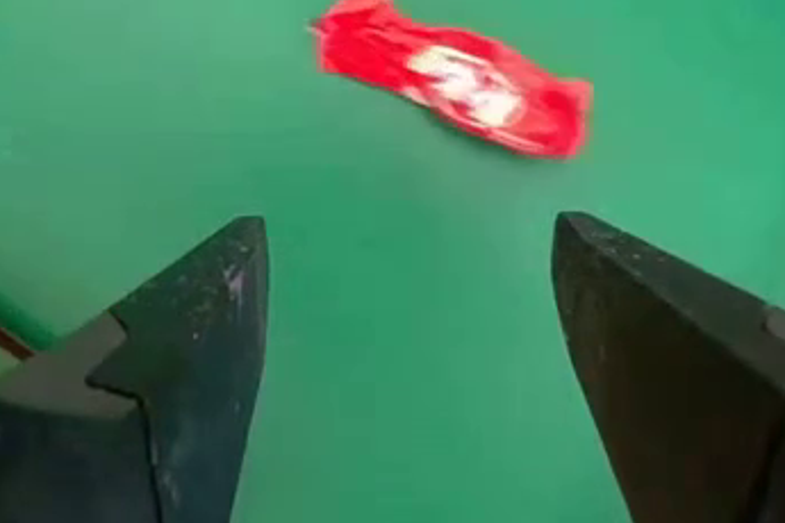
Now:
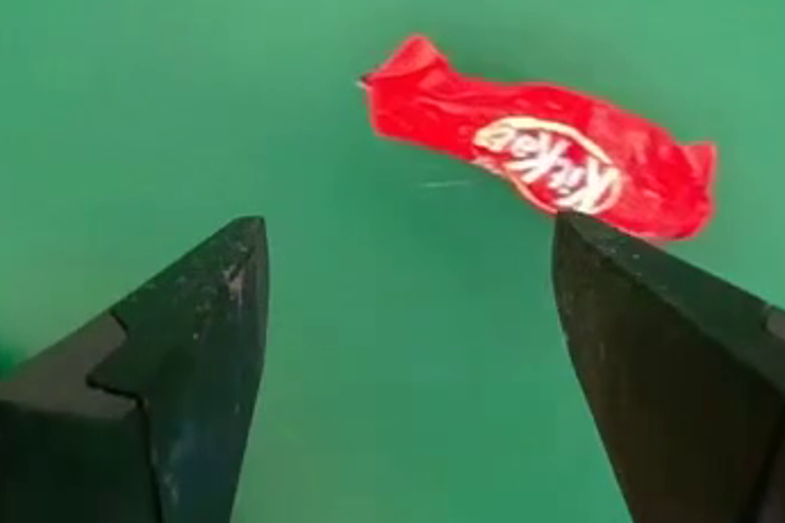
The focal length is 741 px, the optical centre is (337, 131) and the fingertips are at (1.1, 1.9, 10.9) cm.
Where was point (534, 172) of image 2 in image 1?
[455, 90]
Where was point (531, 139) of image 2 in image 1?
[452, 65]
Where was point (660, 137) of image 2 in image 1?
[548, 75]
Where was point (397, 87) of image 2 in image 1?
[348, 21]
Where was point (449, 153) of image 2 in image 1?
[386, 80]
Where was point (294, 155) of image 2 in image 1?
[252, 86]
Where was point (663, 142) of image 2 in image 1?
[551, 78]
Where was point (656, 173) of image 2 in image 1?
[547, 101]
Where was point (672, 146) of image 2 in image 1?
[558, 82]
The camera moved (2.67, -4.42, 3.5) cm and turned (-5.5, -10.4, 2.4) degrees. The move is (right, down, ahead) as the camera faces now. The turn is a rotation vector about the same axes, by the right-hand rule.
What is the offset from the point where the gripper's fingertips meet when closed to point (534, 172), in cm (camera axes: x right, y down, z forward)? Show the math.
In image 1: (455, 90)
Lens distortion: small
Without the rotation = (455, 90) rotated by (5.5, 10.4, -2.4) degrees = (597, 6)
Parallax in y = 6 − 172 = -166 px
Pixels from centre = 6 − 131 = -125 px
Depth = (focal length × move down − pixels from centre × move ahead) ÷ parallax = (741 × (-4.42) − (-125) × 3.5) ÷ (-166) = (-3275.22 − (-437.5)) ÷ (-166) = -2837.72 ÷ (-166) = 17.1 cm
Right of the camera = (x − centre x) × depth ÷ focal length = (534 − 337) × 17.1 ÷ 741 = 4.5 cm
Down from the camera = (y − centre y) × depth ÷ focal length = (172 − 131) × 17.1 ÷ 741 = 0.9 cm
Offset = (right, down, depth) − fingertips = (4.5, 0.9, 17.1) − (1.1, 1.9, 10.9) = (3.4, -1.0, 6.2) cm
Between the fingers? no
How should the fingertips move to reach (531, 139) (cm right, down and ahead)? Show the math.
In image 1: (452, 65)
Lens distortion: small
Without the rotation = (452, 65) rotated by (5.5, 10.4, -2.4) degrees = (593, -21)
Parallax in y = -21 − 139 = -160 px
Pixels from centre = -21 − 131 = -152 px
Depth = (focal length × move down − pixels from centre × move ahead) ÷ parallax = (741 × (-4.42) − (-152) × 3.5) ÷ (-160) = (-3275.22 − (-532)) ÷ (-160) = -2743.22 ÷ (-160) = 17.1 cm
Right of the camera = (x − centre x) × depth ÷ focal length = (531 − 337) × 17.1 ÷ 741 = 4.5 cm
Down from the camera = (y − centre y) × depth ÷ focal length = (139 − 131) × 17.1 ÷ 741 = 0.2 cm
Offset = (right, down, depth) − fingertips = (4.5, 0.2, 17.1) − (1.1, 1.9, 10.9) = (3.4, -1.7, 6.2) cm
Between the fingers? no
